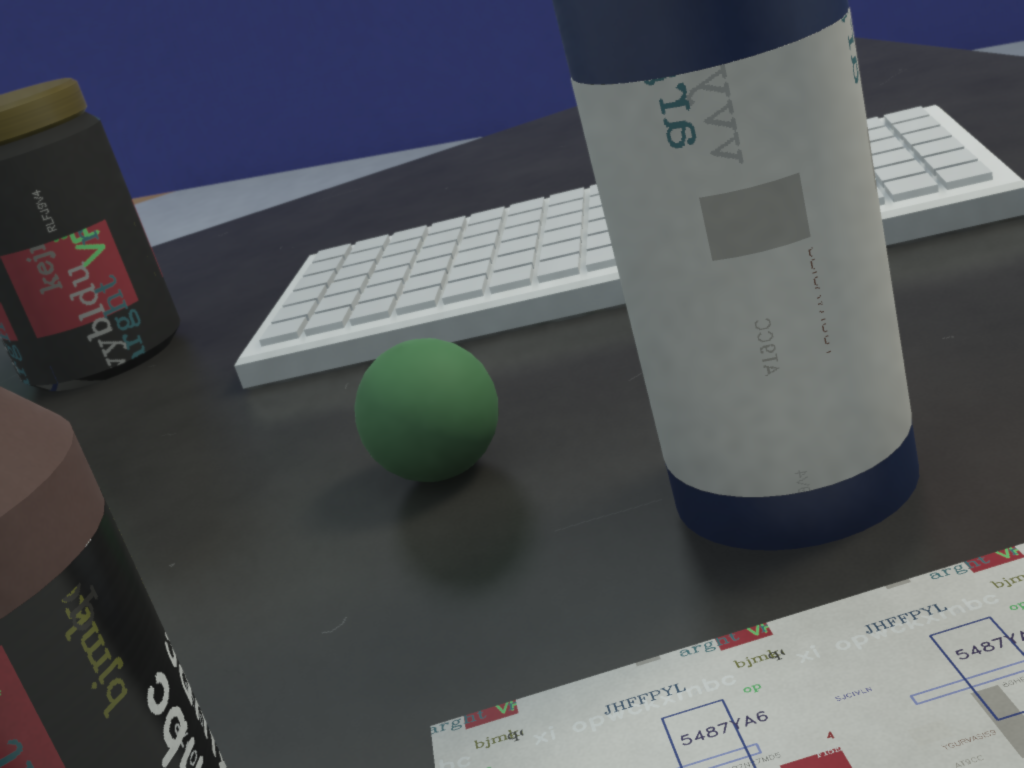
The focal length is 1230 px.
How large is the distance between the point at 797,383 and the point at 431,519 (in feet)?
0.403

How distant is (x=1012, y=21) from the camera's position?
127.73 inches

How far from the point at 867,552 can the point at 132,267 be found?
37.5 centimetres

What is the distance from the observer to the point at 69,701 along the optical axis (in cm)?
19.2

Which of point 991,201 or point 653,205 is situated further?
point 991,201

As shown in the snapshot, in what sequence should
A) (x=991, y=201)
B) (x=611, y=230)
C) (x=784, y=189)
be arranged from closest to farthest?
(x=784, y=189), (x=611, y=230), (x=991, y=201)

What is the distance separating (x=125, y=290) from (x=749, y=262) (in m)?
0.358

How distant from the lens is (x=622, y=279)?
28.9 cm

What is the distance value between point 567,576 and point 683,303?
77 millimetres

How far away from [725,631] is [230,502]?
189mm

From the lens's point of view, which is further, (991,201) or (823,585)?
(991,201)

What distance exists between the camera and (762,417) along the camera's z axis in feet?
0.905

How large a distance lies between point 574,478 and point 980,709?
5.70 inches

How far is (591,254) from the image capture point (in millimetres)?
474

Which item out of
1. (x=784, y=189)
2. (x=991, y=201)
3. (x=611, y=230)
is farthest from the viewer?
(x=991, y=201)

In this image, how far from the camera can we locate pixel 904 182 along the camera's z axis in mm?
453

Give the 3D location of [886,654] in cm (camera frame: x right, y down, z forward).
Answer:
(7.5, 5.4, 24.7)

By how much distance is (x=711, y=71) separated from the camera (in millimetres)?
245

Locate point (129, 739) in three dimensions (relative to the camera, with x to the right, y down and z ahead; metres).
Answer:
(-0.063, 0.058, 0.202)

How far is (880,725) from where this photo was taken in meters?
0.230

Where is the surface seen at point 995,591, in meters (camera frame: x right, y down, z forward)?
(0.101, 0.043, 0.256)

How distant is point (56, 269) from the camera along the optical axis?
52.3cm

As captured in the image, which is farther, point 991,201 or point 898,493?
point 991,201
